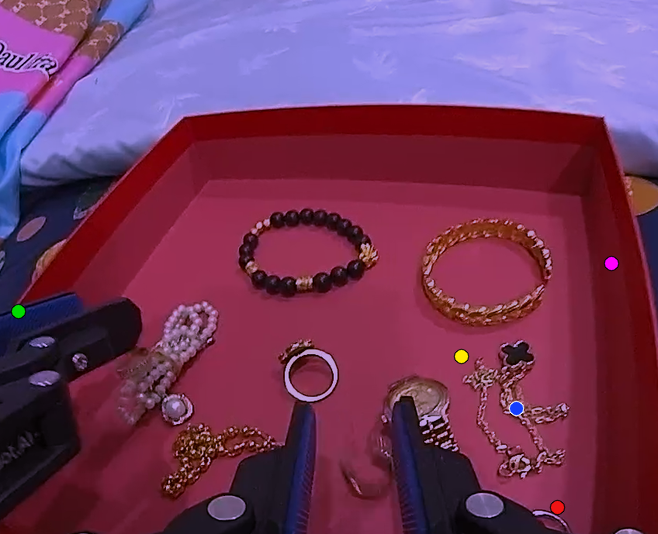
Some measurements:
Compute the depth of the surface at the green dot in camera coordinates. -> It's 14cm away.
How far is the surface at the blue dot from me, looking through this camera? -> That's 16cm.
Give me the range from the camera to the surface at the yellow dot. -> Around 18cm.
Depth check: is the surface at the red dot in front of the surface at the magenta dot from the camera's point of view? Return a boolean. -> True
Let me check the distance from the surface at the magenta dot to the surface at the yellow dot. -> Estimated: 7cm.
